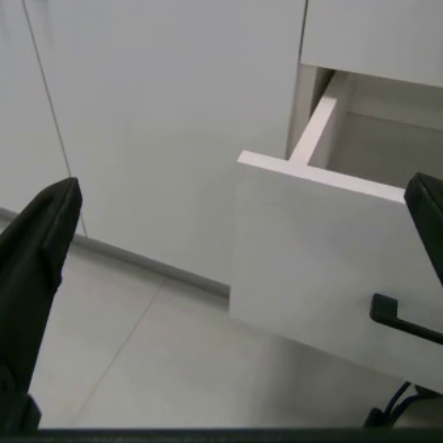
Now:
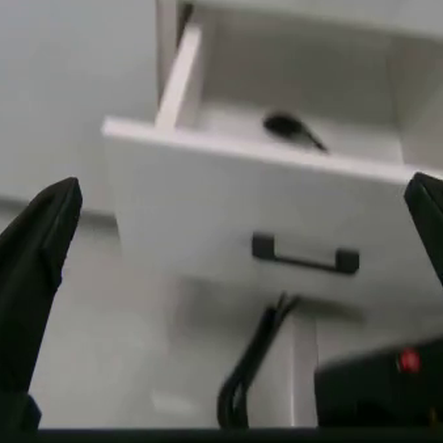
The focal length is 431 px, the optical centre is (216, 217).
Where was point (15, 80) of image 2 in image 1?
[158, 138]
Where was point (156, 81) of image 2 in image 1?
[284, 147]
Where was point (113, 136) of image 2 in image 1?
[245, 166]
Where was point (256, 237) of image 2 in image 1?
[374, 301]
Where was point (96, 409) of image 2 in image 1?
out of view
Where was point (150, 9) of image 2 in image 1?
[289, 79]
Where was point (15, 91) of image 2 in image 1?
[156, 148]
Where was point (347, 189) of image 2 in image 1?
out of view
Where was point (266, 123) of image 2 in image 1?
hidden
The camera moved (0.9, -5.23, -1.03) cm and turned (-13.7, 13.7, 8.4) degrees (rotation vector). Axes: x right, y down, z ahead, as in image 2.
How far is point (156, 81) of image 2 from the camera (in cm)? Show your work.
In image 1: (284, 147)
Lens distortion: small
With the camera's turn undone = (284, 147) rotated by (13.7, -13.7, -8.4) degrees = (162, 33)
Parallax in y = 33 - 81 = -48 px
Pixels from centre = 33 - 217 = -184 px
Depth = (focal length * move down - pixels from centre * move ahead) / parallax = (431 * (-5.23) - (-184) * (-1.03)) / (-48) = (-2254.13 - 189.52) / (-48) = -2443.65 / (-48) = 50.9 cm
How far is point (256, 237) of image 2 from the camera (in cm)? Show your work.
In image 1: (374, 301)
Lens distortion: small
With the camera's turn undone = (374, 301) rotated by (13.7, -13.7, -8.4) degrees = (266, 180)
Parallax in y = 180 - 237 = -57 px
Pixels from centre = 180 - 217 = -37 px
Depth = (focal length * move down - pixels from centre * move ahead) / parallax = (431 * (-5.23) - (-37) * (-1.03)) / (-57) = (-2254.13 - 38.11) / (-57) = -2292.24 / (-57) = 40.2 cm
